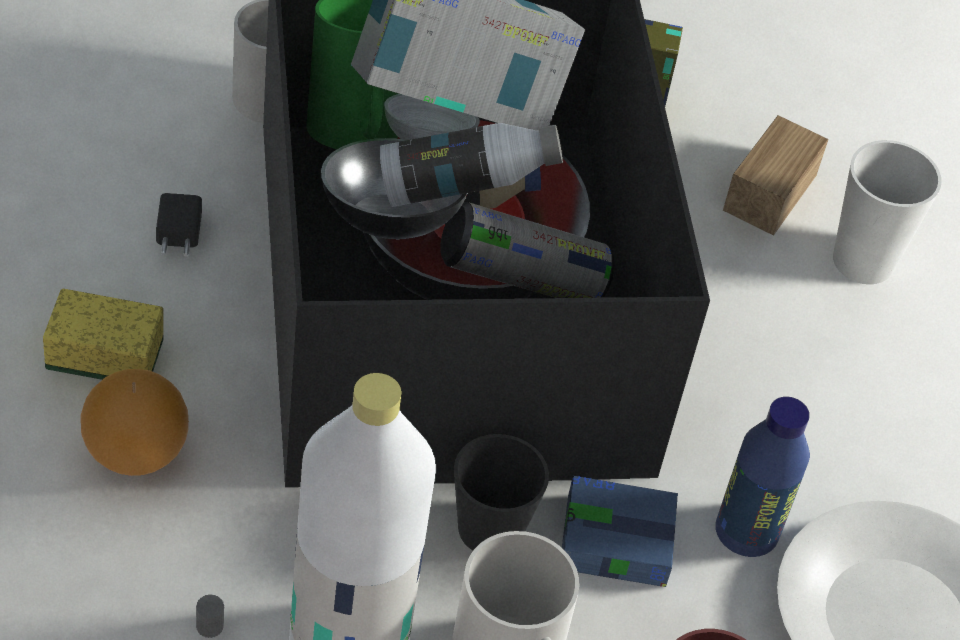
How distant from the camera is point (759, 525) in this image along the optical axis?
1622mm

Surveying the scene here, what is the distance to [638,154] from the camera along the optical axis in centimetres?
173.0

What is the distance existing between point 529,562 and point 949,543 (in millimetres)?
360

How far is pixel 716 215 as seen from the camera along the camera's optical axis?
1893mm

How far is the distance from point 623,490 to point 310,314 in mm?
313

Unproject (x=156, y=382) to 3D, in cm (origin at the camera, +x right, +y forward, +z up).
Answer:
(-24.8, 161.1, -4.8)

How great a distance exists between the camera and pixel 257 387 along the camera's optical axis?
171.0 centimetres

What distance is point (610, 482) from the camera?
1652 mm

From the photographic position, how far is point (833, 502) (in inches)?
66.87

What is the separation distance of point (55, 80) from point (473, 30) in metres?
0.467

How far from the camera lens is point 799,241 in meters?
1.883

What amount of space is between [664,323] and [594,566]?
207 millimetres

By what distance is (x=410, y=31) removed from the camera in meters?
1.629

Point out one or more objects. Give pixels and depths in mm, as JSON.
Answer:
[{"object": "bottle", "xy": [765, 480], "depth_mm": 1580}, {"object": "box", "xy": [620, 530], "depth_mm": 1623}]

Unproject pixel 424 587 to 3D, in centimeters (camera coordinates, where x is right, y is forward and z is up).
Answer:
(-4.2, 160.4, -20.4)

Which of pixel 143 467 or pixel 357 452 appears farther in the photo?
pixel 143 467

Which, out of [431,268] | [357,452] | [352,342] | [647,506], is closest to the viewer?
[357,452]

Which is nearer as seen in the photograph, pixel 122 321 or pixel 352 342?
pixel 352 342
